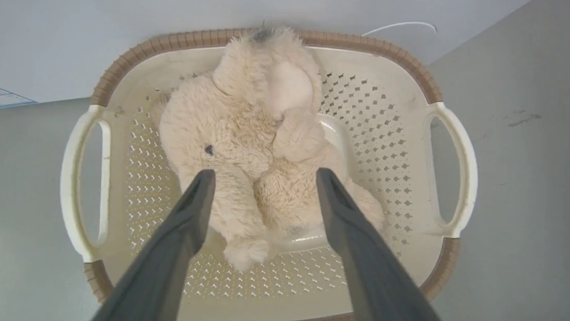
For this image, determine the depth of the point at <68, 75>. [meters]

Around 0.249m.

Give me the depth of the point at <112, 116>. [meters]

Roughly 0.203m.

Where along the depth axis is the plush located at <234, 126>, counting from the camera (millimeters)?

I'd say 199mm.

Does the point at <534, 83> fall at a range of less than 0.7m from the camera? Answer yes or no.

Yes

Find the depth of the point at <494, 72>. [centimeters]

43.6cm, roughly.

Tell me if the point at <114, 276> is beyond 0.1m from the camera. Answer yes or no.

Yes

